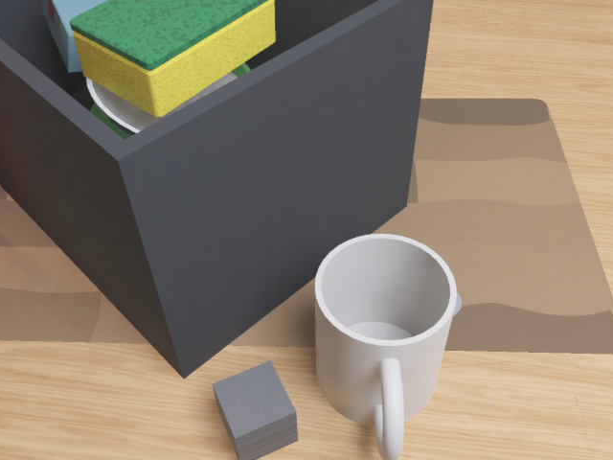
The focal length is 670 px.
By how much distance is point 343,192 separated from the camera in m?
0.406

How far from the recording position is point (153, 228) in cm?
30.1

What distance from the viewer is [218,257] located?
0.349m

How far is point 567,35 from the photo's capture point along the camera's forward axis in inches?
24.73

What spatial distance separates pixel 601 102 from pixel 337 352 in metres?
0.364

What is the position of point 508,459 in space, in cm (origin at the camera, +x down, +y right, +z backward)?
(12.1, 10.6, -35.5)

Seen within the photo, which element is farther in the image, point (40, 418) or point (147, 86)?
point (40, 418)

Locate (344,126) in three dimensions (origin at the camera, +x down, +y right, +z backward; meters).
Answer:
(-0.057, 0.021, -0.368)

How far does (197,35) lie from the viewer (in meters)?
0.357

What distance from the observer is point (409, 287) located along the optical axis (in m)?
0.376

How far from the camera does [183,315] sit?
0.355m

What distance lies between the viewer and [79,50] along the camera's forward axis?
37.4cm

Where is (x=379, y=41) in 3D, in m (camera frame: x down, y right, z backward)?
(-0.098, 0.038, -0.349)

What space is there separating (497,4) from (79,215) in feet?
1.606

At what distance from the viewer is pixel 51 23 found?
45.9cm

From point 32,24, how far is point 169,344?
0.988 feet

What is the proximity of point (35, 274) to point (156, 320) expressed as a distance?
0.132 m

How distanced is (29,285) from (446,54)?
407 millimetres

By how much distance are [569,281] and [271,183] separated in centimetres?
21.4
